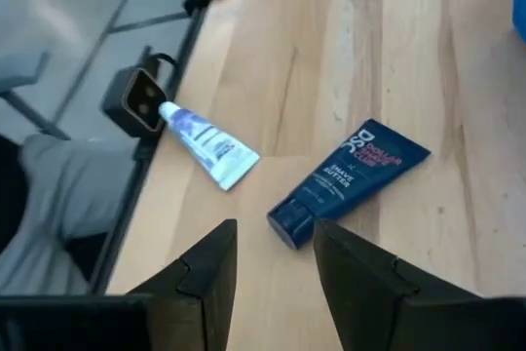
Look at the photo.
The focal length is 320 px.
(1) Align with the dark blue shave-butter tube near (375, 156): left or right?
Solution: Right for the dark blue shave-butter tube near (375, 156).
(2) How far away is the white tube near (224, 155) from the hand's fingertips? Use m. Round it.
Solution: Roughly 0.14 m.
(3) 0.072 m forward along the gripper axis — would that still leave it short of the dark blue shave-butter tube near (375, 156)? True or false?
Solution: true
